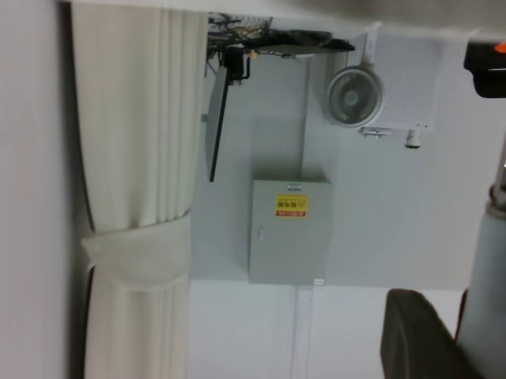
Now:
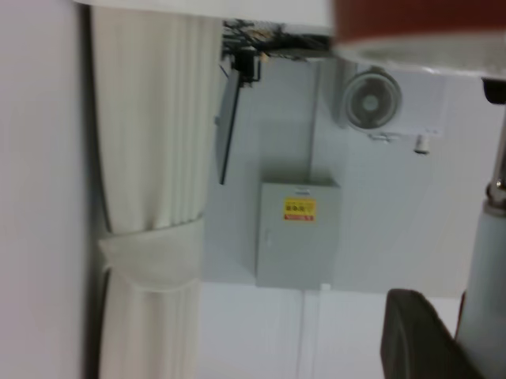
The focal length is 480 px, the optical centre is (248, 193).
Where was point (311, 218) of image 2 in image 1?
[304, 214]
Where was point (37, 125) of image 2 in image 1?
[14, 122]
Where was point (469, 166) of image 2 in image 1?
[459, 160]
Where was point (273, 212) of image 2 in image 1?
[265, 209]
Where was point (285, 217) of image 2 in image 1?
[277, 213]
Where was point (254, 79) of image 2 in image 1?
[244, 76]
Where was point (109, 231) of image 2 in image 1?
[92, 230]
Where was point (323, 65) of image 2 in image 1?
[313, 62]
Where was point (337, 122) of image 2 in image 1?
[328, 119]
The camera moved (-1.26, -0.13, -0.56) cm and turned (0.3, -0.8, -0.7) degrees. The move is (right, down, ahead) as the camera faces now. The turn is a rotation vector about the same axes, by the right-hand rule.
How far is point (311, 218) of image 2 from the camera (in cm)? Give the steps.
Match in image 1: (304, 214)
Lens distortion: small
With the camera's turn undone = (304, 214) rotated by (-0.3, 0.8, 0.7) degrees = (311, 217)
Parallax in y = 217 − 218 = -1 px, too small to triangulate
Depth ≈ 310.1 cm
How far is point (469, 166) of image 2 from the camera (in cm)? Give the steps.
Match in image 1: (459, 160)
Lens distortion: small
With the camera's turn undone = (459, 160) rotated by (-0.3, 0.8, 0.7) degrees = (467, 165)
Parallax in x = 467 − 469 = -2 px, too small to triangulate
Depth ≈ 305.2 cm
